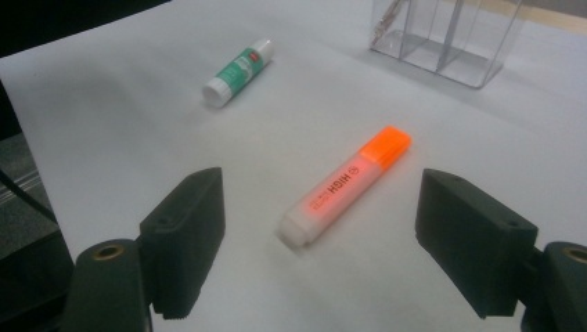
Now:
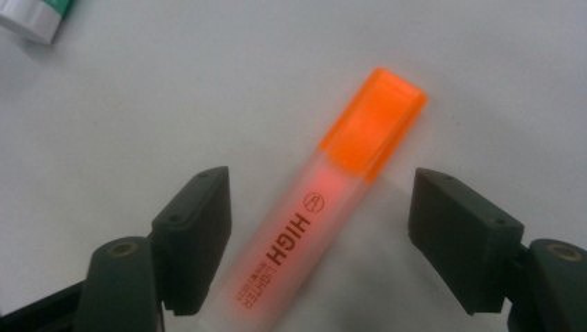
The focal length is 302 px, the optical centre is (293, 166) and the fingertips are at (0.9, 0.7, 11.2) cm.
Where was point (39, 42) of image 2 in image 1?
[215, 105]
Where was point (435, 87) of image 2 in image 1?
[417, 139]
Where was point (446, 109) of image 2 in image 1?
[423, 149]
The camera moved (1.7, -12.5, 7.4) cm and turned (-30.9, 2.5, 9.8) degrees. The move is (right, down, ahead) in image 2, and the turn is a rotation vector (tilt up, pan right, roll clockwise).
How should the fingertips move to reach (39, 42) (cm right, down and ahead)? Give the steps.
In image 1: (215, 105)
Lens distortion: small
Corrected for the turn = (215, 105) rotated by (30.9, -2.5, -9.8) degrees = (145, -87)
Disparity in y = -87 − 42 = -129 px
Pixels from centre = -87 − 166 = -253 px
Depth = (focal length × move down − pixels from centre × move ahead) / disparity = (302 × (-12.5) − (-253) × 7.4) / (-129) = (-3775 − (-1872.2)) / (-129) = -1902.8 / (-129) = 14.8 cm
Right of the camera ≈ -12.6 cm
Down from the camera ≈ -6.1 cm
Offset = (right, down, depth) − fingertips = (-12.6, -6.1, 14.8) − (0.9, 0.7, 11.2) = (-13.5, -6.8, 3.6) cm
Would closing now pinch that exact spot? no
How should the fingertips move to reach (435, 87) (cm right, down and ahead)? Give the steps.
In image 1: (417, 139)
Lens distortion: small
Corrected for the turn = (417, 139) rotated by (30.9, -2.5, -9.8) degrees = (407, -78)
Disparity in y = -78 − 87 = -165 px
Pixels from centre = -78 − 166 = -244 px
Depth = (focal length × move down − pixels from centre × move ahead) / disparity = (302 × (-12.5) − (-244) × 7.4) / (-165) = (-3775 − (-1805.6)) / (-165) = -1969.4 / (-165) = 11.9 cm
Right of the camera = (x − centre x) × depth / focal length = (435 − 293) × 11.9 / 302 = 5.6 cm
Down from the camera = (y − centre y) × depth / focal length = (87 − 166) × 11.9 / 302 = -3.1 cm
Offset = (right, down, depth) − fingertips = (5.6, -3.1, 11.9) − (0.9, 0.7, 11.2) = (4.7, -3.8, 0.7) cm
Would closing now pinch that exact spot? no
